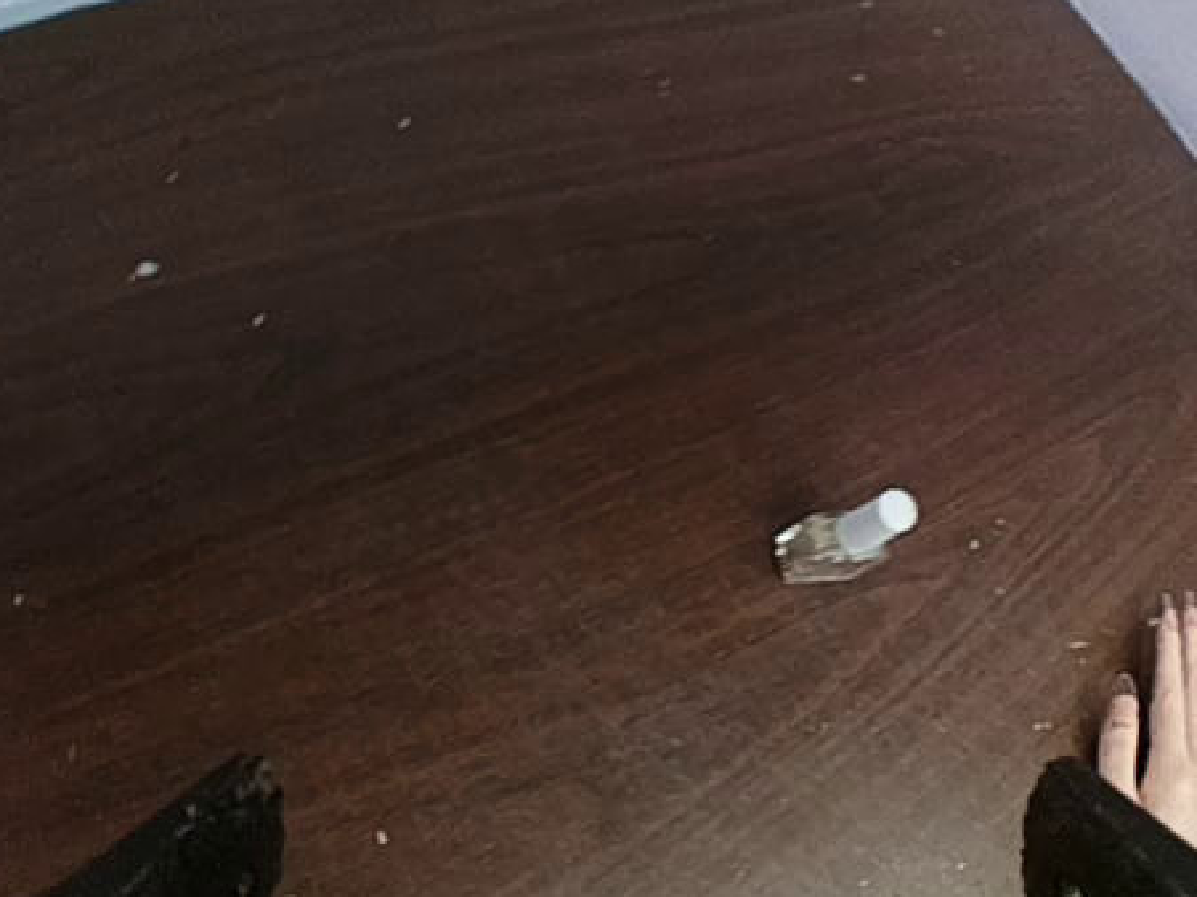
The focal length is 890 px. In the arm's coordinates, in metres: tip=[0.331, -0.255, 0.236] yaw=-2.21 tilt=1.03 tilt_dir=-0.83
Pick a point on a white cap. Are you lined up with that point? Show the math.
White cap: at (879, 518)
Spot straight below the gripper: (460, 849)
Offset right in the picture ≈ 0.130 m
Offset up in the picture ≈ 0.113 m
Picture right, in the arm's axes = (cos(yaw), sin(yaw)) = (cos(-2.21), sin(-2.21)) = (-0.597, -0.803)
Picture up, in the arm's axes = (-sin(yaw), cos(yaw)) = (0.803, -0.597)
Move = offset right × picture right + offset up × picture up = 0.130 × (-0.597, -0.803) + 0.113 × (0.803, -0.597) = (0.013, -0.172) m
Goal = tip + move = (0.331, -0.255) + (0.013, -0.172) = (0.344, -0.427) m
Length of the move = √(0.013² + (-0.172)²) = 0.172 m
Lined up (within 0.02 m)? 0.172 ≥ 0.02, so no
